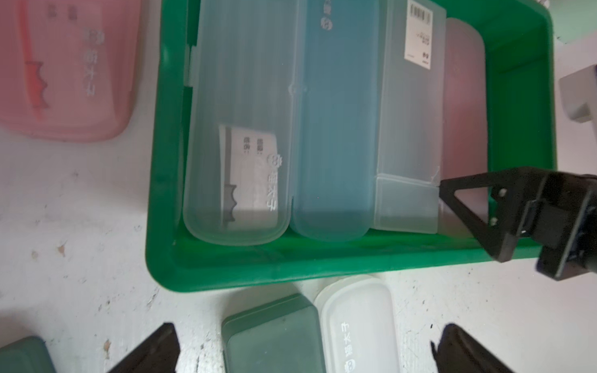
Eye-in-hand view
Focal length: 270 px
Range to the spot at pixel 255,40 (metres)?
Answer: 0.184 metres
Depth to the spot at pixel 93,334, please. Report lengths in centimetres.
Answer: 16.8 centimetres
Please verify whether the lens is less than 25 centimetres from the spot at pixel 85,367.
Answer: yes
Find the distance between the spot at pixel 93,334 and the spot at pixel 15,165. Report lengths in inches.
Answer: 4.0 inches
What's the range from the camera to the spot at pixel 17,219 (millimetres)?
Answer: 157 millimetres
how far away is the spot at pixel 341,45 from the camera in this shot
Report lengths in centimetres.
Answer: 22.4 centimetres
